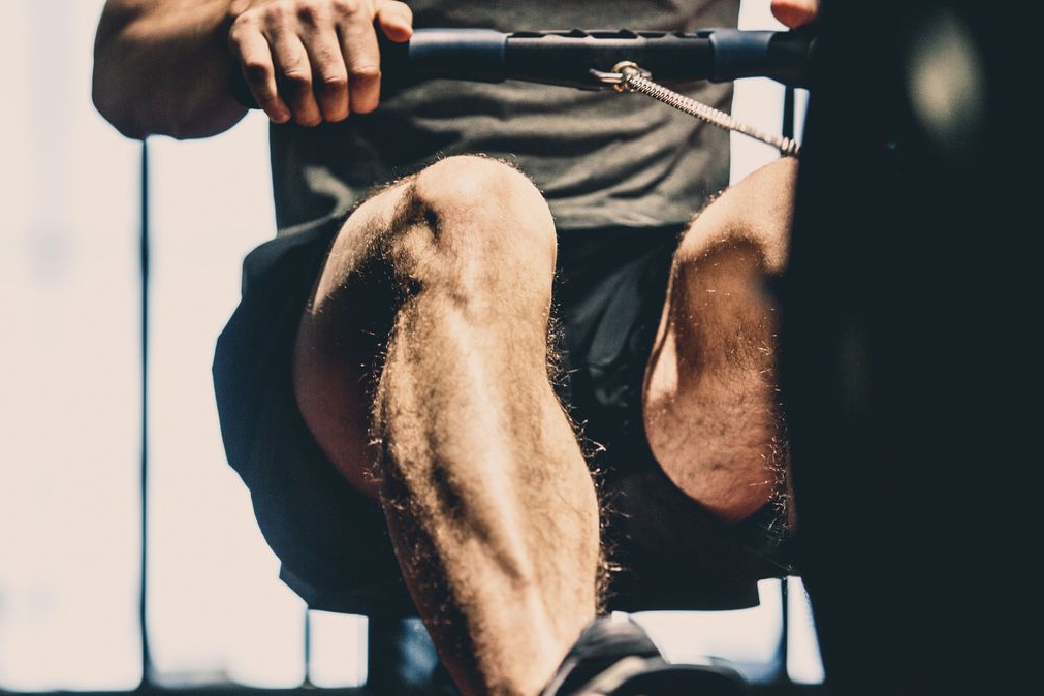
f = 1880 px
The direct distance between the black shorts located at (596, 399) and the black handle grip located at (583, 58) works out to 31 centimeters.
